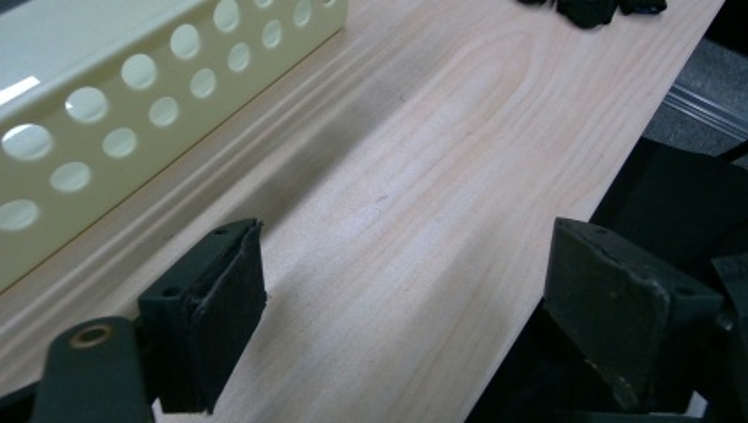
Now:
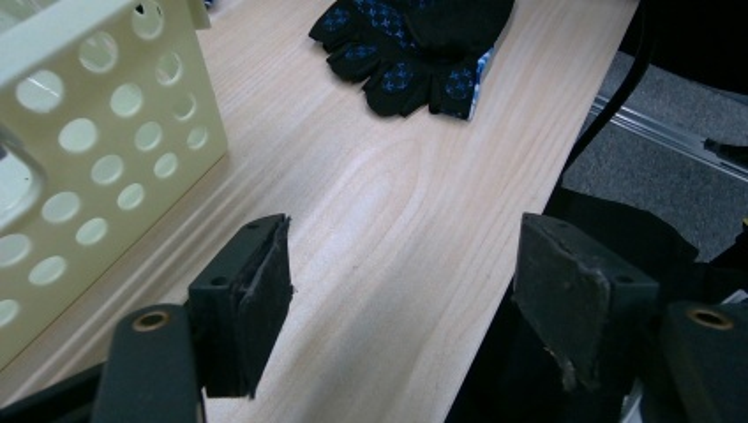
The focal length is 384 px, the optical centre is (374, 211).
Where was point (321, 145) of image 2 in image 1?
[434, 29]
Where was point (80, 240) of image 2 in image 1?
[230, 62]
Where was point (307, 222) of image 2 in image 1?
[422, 92]
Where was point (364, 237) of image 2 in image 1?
[477, 110]
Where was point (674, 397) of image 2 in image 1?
on the gripper
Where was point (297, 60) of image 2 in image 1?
out of view
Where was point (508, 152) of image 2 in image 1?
[622, 52]
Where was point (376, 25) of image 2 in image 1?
out of view
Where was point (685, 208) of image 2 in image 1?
out of view
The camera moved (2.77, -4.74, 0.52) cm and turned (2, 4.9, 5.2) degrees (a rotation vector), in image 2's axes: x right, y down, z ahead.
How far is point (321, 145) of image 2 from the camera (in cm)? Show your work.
In image 1: (434, 29)
Lens distortion: small
With the camera's turn undone = (434, 29) rotated by (-2, -4.9, -5.2) degrees = (384, 43)
Shift in y = 43 - 145 = -102 px
Pixels from centre = 43 - 211 = -168 px
Depth = (focal length * move down - pixels from centre * move ahead) / shift = (384 * (-4.74) - (-168) * 0.52) / (-102) = (-1820.16 - (-87.36)) / (-102) = -1732.8 / (-102) = 17.0 cm
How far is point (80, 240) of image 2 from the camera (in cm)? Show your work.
In image 1: (230, 62)
Lens distortion: small
With the camera's turn undone = (230, 62) rotated by (-2, -4.9, -5.2) degrees = (180, 87)
Shift in y = 87 - 240 = -153 px
Pixels from centre = 87 - 211 = -124 px
Depth = (focal length * move down - pixels from centre * move ahead) / shift = (384 * (-4.74) - (-124) * 0.52) / (-153) = (-1820.16 - (-64.48)) / (-153) = -1755.68 / (-153) = 11.5 cm
